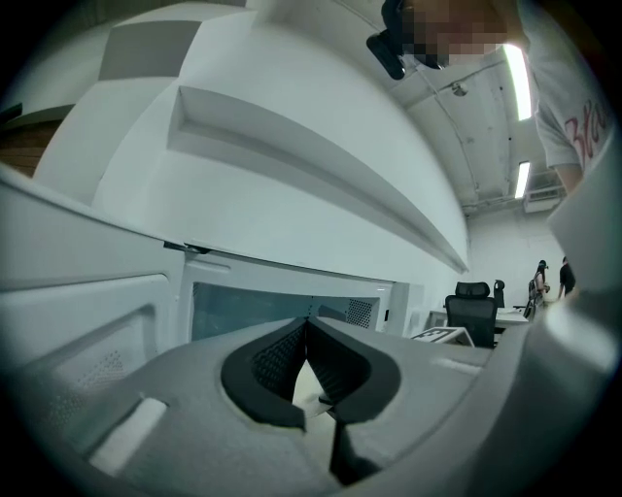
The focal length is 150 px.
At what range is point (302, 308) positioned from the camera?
0.436m

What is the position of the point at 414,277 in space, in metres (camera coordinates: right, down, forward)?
(0.855, 0.255, 1.031)

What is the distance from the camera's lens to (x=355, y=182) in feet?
2.327

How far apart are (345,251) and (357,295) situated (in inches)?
18.56

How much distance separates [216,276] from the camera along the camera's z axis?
0.409 feet

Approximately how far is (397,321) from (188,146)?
80.4 centimetres

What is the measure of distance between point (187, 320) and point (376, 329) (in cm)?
28.7

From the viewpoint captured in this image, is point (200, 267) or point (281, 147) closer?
point (200, 267)

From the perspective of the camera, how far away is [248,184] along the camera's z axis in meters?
0.482

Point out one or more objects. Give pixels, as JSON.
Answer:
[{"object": "office chair", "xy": [474, 300]}]

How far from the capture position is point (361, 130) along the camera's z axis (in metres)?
0.597

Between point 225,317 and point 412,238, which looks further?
point 412,238

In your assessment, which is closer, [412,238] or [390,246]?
[390,246]

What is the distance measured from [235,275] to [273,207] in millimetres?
429

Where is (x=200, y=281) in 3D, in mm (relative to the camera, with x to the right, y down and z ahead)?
(-102, 33, 117)

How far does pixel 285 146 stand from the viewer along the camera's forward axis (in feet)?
1.740

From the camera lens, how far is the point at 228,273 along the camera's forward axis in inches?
5.13

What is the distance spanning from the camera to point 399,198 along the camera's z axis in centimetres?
74.6
